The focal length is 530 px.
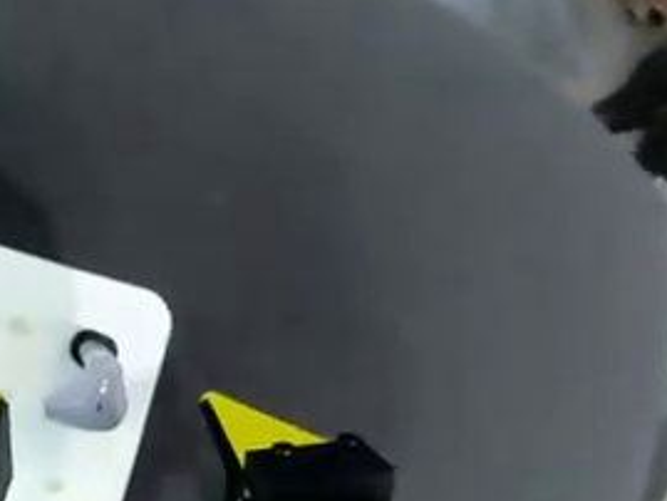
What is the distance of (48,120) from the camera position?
0.132 meters

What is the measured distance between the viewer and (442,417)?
0.191 metres

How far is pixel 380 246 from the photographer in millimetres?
186

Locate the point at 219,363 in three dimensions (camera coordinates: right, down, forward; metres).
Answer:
(-0.032, 0.033, 0.149)

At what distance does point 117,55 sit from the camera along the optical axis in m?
0.146

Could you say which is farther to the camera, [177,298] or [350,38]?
[350,38]

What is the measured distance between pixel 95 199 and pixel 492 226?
0.159 metres

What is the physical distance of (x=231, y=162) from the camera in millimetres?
161

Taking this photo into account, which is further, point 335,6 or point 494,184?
point 494,184

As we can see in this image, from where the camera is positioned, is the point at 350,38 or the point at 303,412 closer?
the point at 303,412

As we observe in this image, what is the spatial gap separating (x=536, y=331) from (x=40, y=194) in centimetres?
20.7

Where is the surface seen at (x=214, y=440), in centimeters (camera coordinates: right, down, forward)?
(-2.1, 3.6, 9.5)

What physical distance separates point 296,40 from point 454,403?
14.6cm

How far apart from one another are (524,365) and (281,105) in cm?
15.0

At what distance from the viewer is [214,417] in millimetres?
98

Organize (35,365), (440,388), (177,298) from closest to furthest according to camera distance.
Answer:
(35,365) → (177,298) → (440,388)

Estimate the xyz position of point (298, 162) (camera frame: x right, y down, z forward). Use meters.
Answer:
(-0.011, -0.029, 0.173)

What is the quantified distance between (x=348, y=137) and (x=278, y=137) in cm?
2.8

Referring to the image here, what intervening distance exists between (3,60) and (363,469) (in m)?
0.145

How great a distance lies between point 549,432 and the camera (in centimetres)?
22.6

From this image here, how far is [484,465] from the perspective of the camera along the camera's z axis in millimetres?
201

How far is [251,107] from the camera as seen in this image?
0.168 m

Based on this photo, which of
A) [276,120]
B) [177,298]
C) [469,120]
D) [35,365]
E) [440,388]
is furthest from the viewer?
[469,120]
